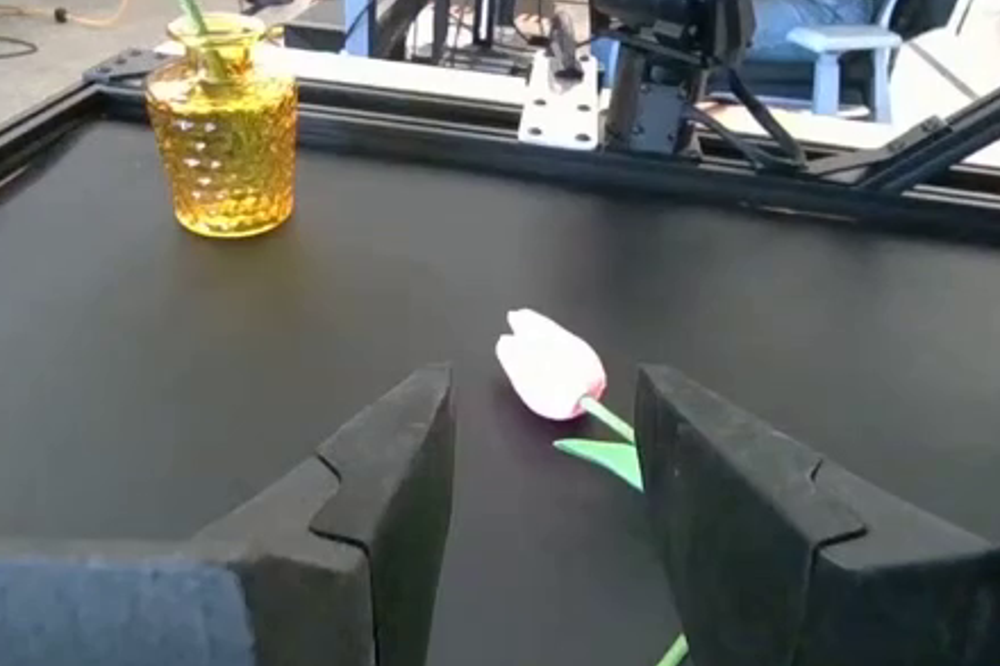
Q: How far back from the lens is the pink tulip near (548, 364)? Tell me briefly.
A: The pink tulip near (548, 364) sits 28.1 centimeters from the camera.
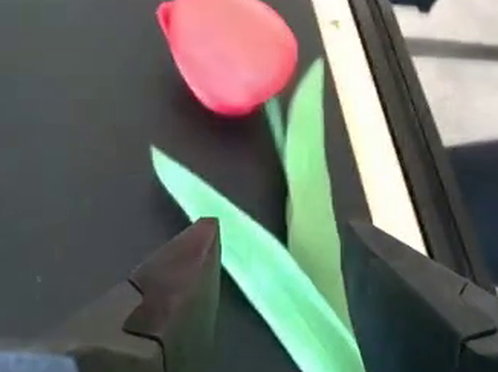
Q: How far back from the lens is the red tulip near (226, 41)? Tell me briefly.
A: The red tulip near (226, 41) sits 15.0 centimeters from the camera.
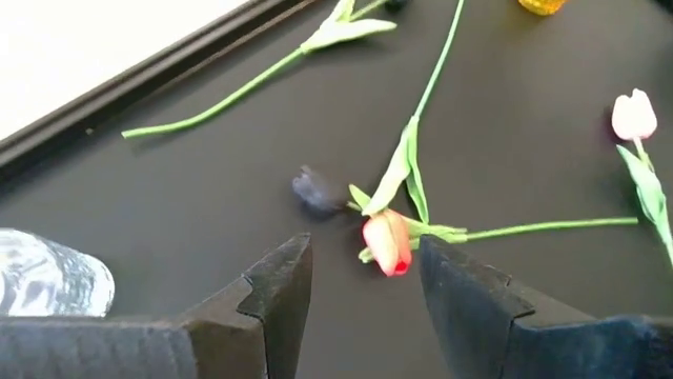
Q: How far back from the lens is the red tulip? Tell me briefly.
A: The red tulip sits 25.2 centimeters from the camera.
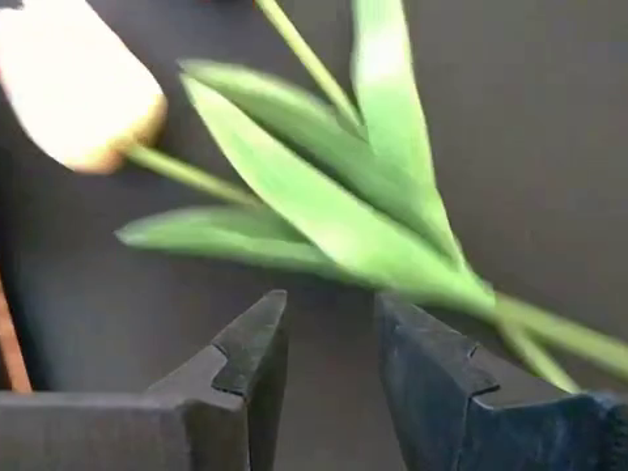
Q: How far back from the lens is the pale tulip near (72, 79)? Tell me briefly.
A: The pale tulip near (72, 79) sits 12.3 centimeters from the camera.
